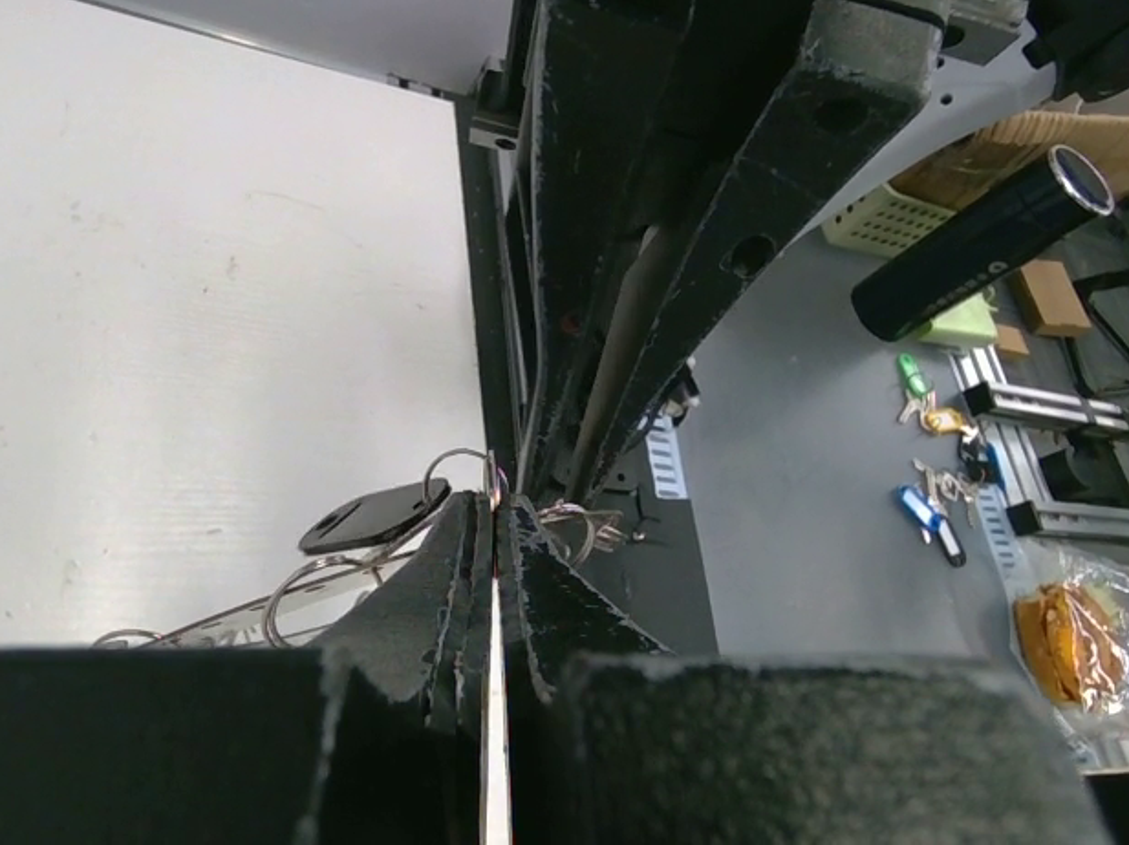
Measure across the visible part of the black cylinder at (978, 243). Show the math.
Physical span ≈ 6.5 cm
Opposite edges: (959, 212), (998, 276)
Apparent span = √((998 - 959)² + (276 - 212)²) = 75 px
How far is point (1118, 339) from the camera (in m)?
2.966
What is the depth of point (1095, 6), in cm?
34.5
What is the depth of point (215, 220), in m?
0.518
